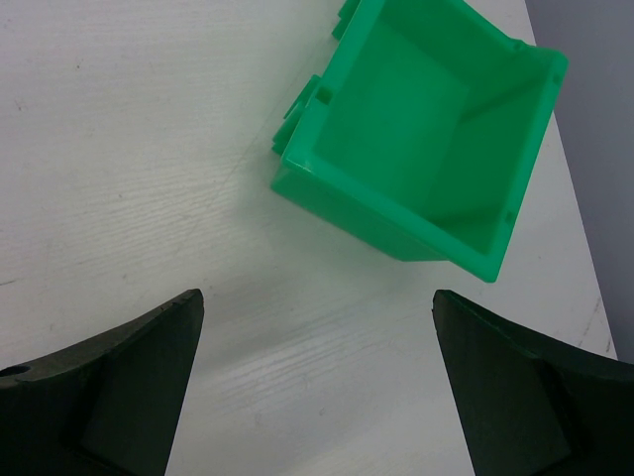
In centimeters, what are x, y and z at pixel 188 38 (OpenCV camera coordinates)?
(-7.6, -11.5, 21.5)

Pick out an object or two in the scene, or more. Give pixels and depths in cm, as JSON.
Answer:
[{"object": "bright green plastic bin", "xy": [337, 189], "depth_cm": 16.1}]

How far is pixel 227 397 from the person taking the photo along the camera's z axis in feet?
0.69

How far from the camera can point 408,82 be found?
264mm

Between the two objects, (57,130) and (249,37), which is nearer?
(57,130)

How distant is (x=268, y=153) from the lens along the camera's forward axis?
8.98 inches

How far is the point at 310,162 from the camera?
15.6cm

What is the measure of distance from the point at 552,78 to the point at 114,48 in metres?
0.23

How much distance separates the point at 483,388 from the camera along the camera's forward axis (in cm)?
10.5

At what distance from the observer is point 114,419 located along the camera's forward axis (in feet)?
0.28

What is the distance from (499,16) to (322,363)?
0.965 ft

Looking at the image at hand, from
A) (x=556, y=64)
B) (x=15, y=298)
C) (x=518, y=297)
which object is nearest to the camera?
(x=15, y=298)

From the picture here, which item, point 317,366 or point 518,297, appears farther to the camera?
point 518,297

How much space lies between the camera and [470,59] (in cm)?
26.2

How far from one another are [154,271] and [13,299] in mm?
62

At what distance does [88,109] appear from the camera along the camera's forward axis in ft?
0.64

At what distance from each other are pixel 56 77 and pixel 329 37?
15.5 centimetres

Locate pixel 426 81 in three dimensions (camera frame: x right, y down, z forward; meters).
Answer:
(0.070, -0.112, 0.269)
